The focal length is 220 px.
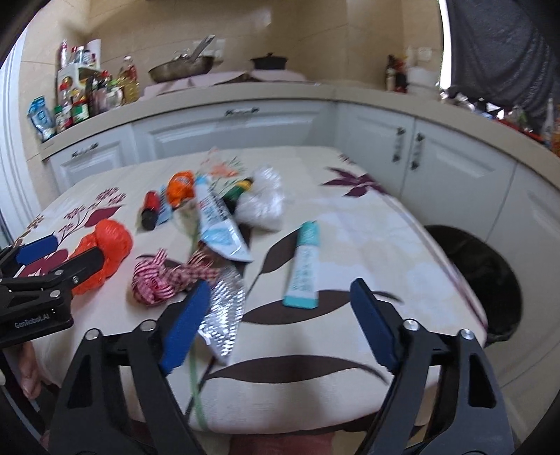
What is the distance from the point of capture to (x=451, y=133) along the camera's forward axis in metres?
0.409

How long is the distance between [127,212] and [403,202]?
29.87 inches

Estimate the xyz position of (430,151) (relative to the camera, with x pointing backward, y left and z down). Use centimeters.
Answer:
(-49.9, -43.9, -21.9)

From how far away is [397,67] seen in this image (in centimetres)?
75.2

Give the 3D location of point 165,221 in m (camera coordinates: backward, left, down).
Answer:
(-0.242, 0.144, -0.006)

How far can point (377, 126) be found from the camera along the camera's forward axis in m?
0.657

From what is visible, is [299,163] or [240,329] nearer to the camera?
[240,329]

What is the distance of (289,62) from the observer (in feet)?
3.553

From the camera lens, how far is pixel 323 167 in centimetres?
38.8

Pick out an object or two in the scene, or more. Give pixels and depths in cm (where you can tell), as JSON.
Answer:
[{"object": "silver foil wrapper", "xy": [224, 315], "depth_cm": 12.6}, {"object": "black bin", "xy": [472, 280]}, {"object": "teal tube", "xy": [304, 265], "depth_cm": 17.4}]

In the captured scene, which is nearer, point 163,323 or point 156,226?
point 163,323

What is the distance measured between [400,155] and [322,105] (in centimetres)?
39.4

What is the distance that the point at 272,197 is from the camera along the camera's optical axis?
22.0cm

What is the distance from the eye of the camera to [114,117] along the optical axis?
482 millimetres

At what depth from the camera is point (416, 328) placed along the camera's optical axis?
0.208 ft

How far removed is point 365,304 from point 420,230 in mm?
190

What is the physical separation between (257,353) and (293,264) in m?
0.082
